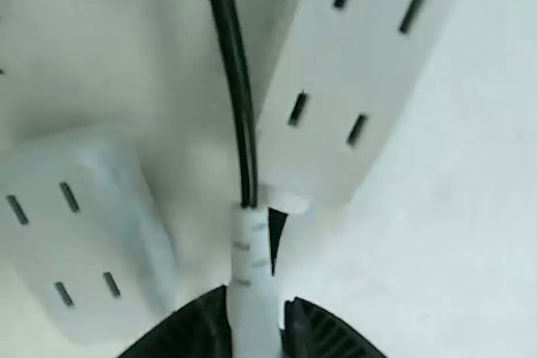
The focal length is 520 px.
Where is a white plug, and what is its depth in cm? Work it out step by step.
Location: (85, 236)
Edge pixels: (46, 138), (124, 336)
Apparent size = √((124 - 46)² + (336 - 138)²) = 213 px
Actual size ≈ 4.9 cm
Depth = focal length · actual size / apparent size = 520 · 4.9 / 213 = 12.0 cm
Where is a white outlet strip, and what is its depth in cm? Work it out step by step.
Location: (363, 24)
Edge pixels: (276, 47), (411, 91)
Apparent size = √((411 - 276)² + (91 - 47)²) = 142 px
Actual size ≈ 2.7 cm
Depth = focal length · actual size / apparent size = 520 · 2.7 / 142 = 9.9 cm
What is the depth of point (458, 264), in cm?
13.7
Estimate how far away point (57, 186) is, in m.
0.11
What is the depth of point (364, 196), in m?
0.13
